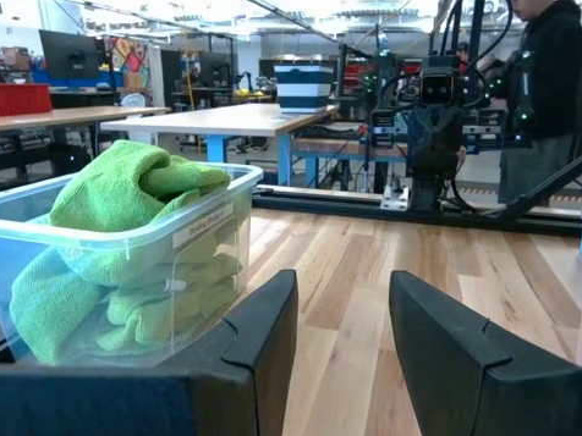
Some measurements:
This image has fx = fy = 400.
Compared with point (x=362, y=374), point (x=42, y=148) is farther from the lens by 300.0 centimeters.
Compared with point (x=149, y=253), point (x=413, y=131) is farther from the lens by 28.0 centimeters.
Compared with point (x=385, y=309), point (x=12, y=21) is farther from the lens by 356.9 centimeters.
